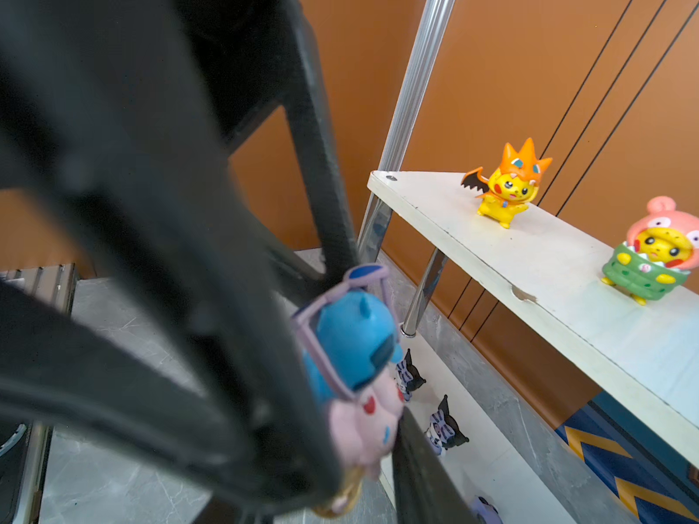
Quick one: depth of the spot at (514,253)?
Around 0.243 metres.
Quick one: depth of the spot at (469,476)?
Around 0.388 metres.
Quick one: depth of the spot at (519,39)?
Around 0.536 metres.
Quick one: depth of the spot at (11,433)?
Around 0.331 metres.
